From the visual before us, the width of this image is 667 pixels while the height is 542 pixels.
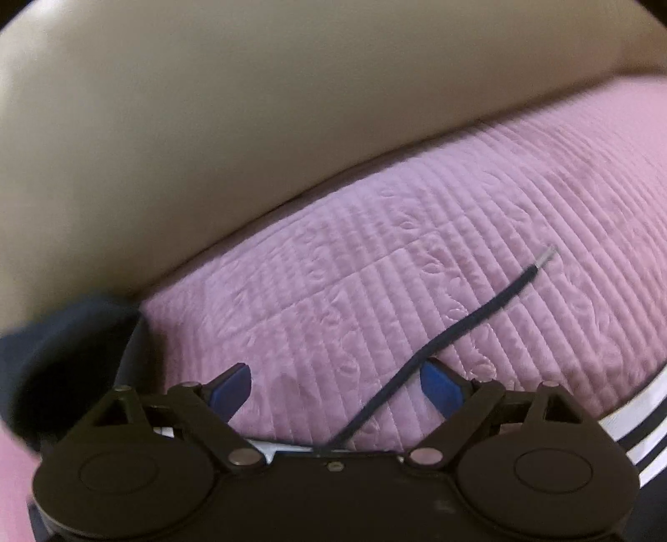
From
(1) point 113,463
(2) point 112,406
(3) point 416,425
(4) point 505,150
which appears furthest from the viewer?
(4) point 505,150

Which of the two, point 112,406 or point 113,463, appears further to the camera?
point 112,406

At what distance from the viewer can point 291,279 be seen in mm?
208

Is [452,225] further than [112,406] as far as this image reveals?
Yes

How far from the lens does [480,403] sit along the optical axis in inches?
3.00

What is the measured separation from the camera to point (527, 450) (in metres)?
0.051

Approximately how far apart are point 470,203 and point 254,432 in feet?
0.636

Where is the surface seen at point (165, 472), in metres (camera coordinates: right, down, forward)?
(-0.034, 0.035, 0.046)

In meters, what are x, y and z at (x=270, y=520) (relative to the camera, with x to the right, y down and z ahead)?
(-0.011, 0.037, 0.039)

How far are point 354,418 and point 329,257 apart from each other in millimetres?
105

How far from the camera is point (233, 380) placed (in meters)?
0.113

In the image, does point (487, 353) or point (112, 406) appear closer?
point (112, 406)

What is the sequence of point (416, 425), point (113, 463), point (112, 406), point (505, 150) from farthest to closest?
point (505, 150), point (416, 425), point (112, 406), point (113, 463)

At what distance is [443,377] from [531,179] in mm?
159

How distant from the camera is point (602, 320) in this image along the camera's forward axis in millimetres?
112

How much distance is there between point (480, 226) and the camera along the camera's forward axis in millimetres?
173

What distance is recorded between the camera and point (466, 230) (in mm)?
176

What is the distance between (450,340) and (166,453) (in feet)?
0.435

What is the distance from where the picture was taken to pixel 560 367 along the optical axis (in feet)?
0.375

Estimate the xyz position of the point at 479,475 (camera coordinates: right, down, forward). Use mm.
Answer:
(27, 35, 48)

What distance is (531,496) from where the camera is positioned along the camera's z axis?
3.9 cm

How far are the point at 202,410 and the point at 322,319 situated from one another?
0.114m
